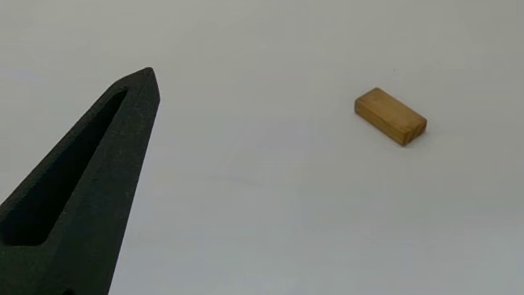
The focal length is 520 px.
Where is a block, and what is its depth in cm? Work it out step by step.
Location: (382, 110)
Edges: (361, 96), (418, 135)
Size in pixels = √((418 − 361)² + (135 − 96)²) = 69 px
Actual size ≈ 6.0 cm
Distance from the camera = focal length × actual size / size in pixels = 520 × 6.0 / 69 = 45.2 cm
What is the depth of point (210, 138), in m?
0.437
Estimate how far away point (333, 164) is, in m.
0.413
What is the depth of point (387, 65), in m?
0.516
